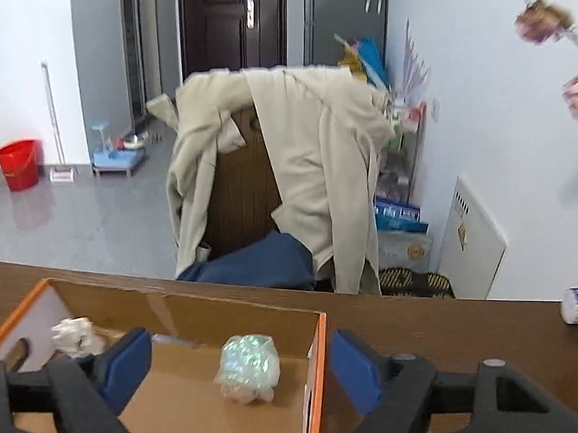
<question>If the two were slid sideways, each keeping its distance from the camera, until they overlapped in the picture, which of the shiny greenish plastic wad or the beige coat would be partly hidden?</question>
<answer>the beige coat</answer>
<question>Were the two exactly the same model, which would appear tinier in this gripper's view, the beige coat or the shiny greenish plastic wad?</question>
<answer>the beige coat</answer>
